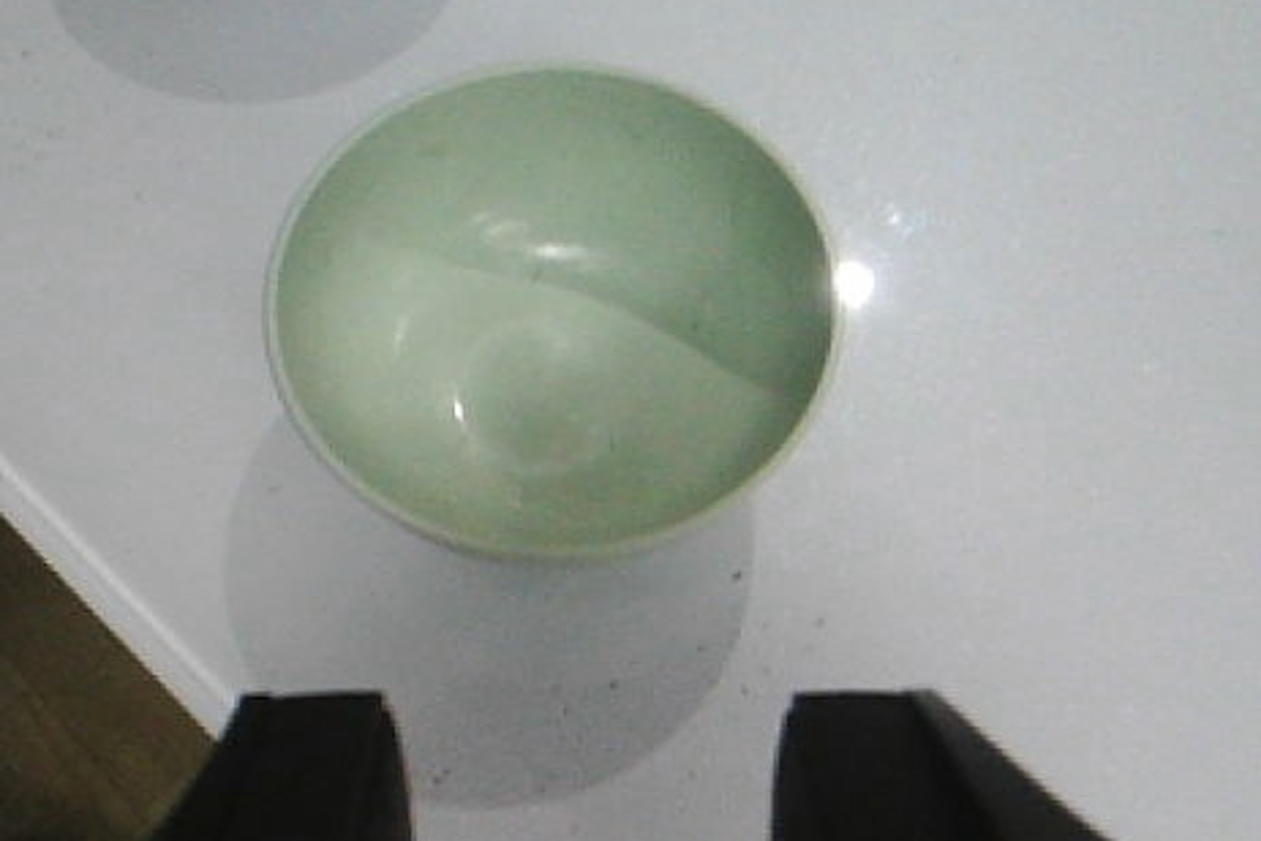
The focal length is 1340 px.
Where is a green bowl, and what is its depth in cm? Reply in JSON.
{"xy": [551, 300], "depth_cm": 35.6}
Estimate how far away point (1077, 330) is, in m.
0.376
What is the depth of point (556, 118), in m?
0.337
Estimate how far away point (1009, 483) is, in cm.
35.7
